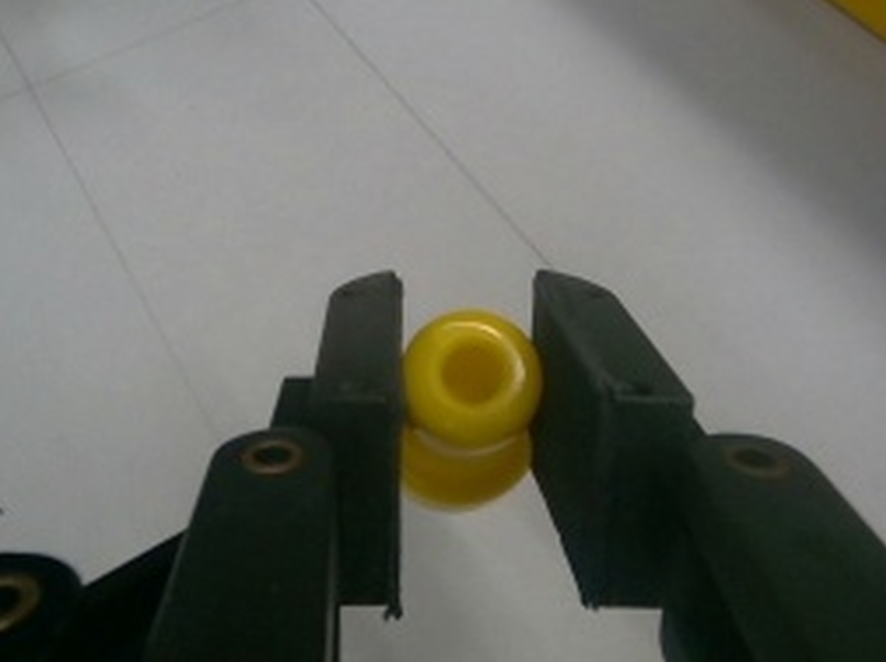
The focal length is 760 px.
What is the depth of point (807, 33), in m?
0.237
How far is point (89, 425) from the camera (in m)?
0.176
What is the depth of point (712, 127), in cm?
21.8
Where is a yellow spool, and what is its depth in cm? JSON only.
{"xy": [474, 380], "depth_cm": 9.3}
